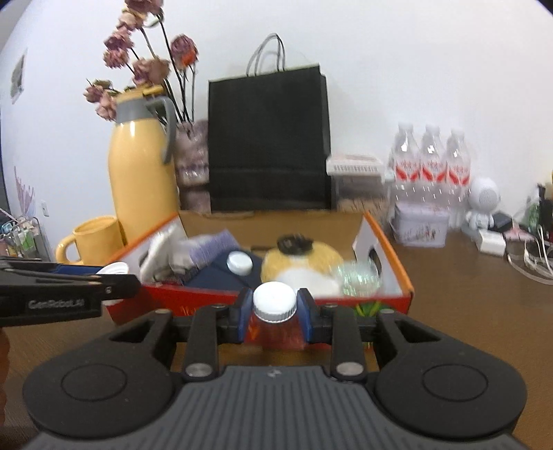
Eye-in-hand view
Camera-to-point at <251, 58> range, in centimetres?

around 52.3cm

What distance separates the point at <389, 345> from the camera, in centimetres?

around 6.9cm

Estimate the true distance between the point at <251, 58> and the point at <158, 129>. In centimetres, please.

around 29.5cm

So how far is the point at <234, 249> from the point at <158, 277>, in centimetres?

around 11.5cm

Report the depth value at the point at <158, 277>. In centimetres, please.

around 32.7cm

